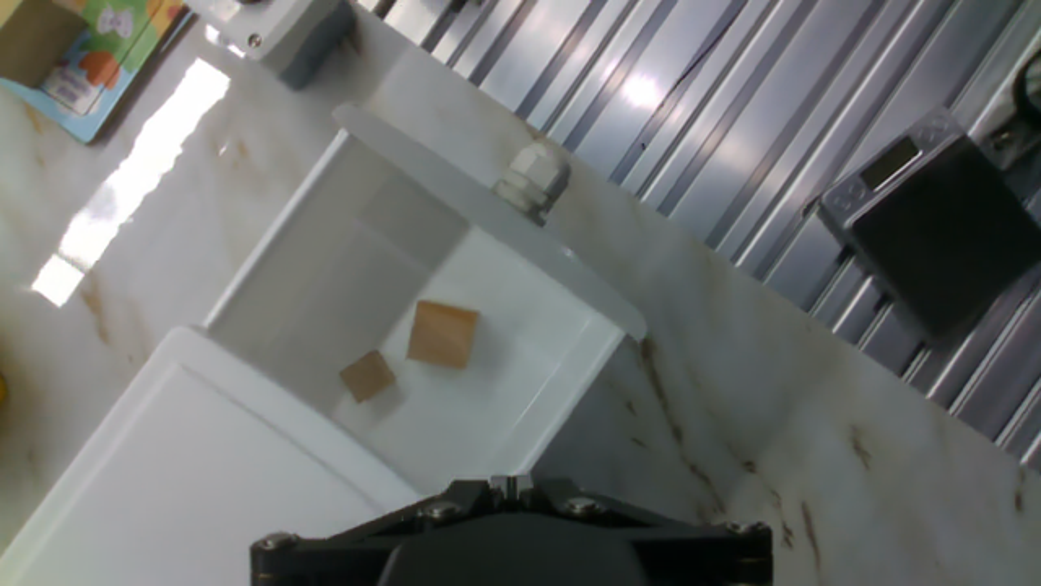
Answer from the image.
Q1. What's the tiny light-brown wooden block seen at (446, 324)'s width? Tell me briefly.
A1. About 3.0 centimeters.

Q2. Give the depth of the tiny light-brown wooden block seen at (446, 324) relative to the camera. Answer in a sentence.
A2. The tiny light-brown wooden block seen at (446, 324) sits about 36.8 centimeters away.

